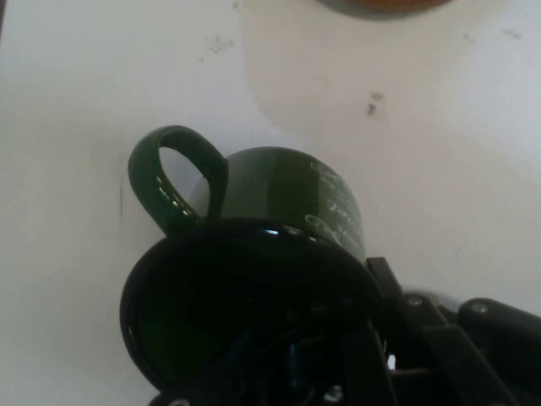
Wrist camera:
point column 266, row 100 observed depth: 35 cm
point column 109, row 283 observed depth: 40 cm
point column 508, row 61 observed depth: 32 cm
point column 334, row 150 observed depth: 35 cm
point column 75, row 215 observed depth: 40 cm
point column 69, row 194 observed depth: 40 cm
